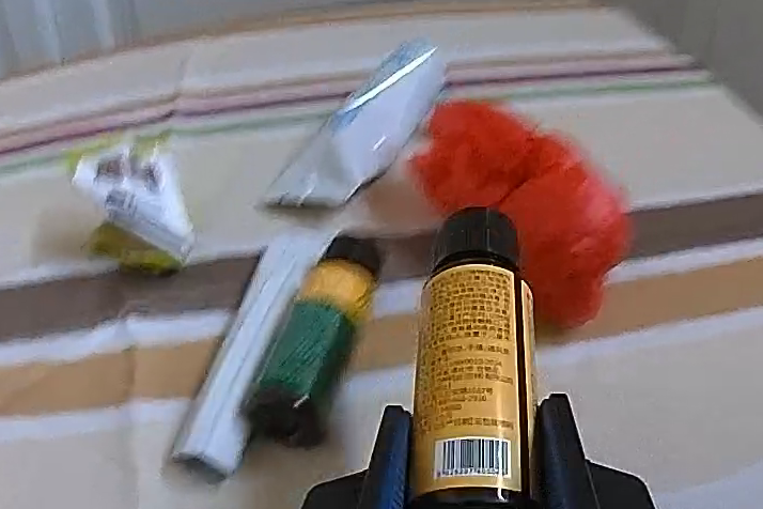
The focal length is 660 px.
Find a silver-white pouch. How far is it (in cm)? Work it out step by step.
Pixel: (364, 139)
Edge pixels: (334, 112), (391, 164)
Apparent size = sqrt((391 - 334)^2 + (164 - 112)^2) = 77 px
Physical size: about 3.2 cm
Depth = focal length * physical size / apparent size = 660 * 3.2 / 77 = 27.4 cm
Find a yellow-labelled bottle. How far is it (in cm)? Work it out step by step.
Pixel: (471, 380)
Edge pixels: (415, 378), (534, 378)
Apparent size = 534 - 415 = 119 px
Physical size: about 2.2 cm
Depth = focal length * physical size / apparent size = 660 * 2.2 / 119 = 12.2 cm
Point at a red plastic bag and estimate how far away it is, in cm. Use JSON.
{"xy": [530, 209], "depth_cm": 19.2}
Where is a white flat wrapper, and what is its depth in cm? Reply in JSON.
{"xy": [242, 369], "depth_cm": 17.2}
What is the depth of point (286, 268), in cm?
20.7
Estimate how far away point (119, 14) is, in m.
0.606
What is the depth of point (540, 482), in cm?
10.5
